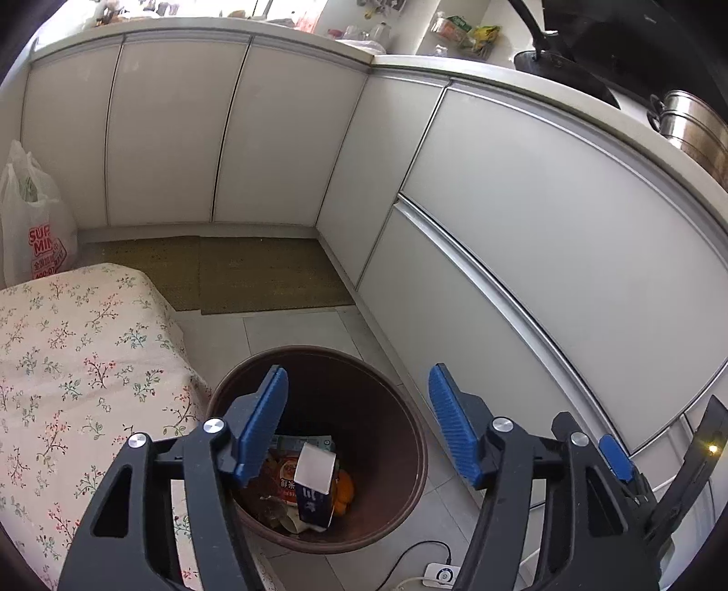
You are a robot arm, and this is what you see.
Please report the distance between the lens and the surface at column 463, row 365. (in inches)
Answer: 20.3 in
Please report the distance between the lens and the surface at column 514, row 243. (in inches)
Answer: 16.2 in
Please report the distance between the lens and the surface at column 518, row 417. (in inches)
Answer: 16.0 in
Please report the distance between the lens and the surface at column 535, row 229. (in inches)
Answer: 14.7 in
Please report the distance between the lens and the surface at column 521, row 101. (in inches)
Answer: 13.5 in
